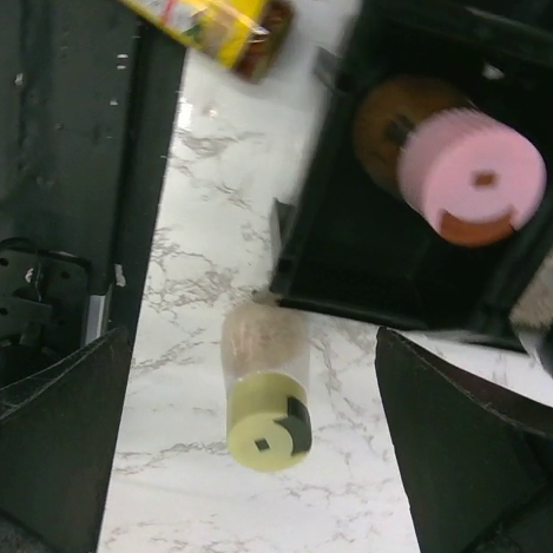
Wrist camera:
For alignment with the jar at (265, 338), what lateral step should the arm take? 0.8 cm right
Teleop check — nudging the hand 6 cm forward, would it still be short of the jar at (265, 338)? True or false? true
